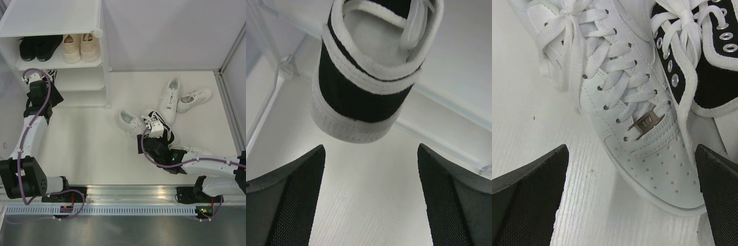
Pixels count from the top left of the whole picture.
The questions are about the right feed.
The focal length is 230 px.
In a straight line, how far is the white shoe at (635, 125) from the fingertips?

Approx. 2.0 centimetres

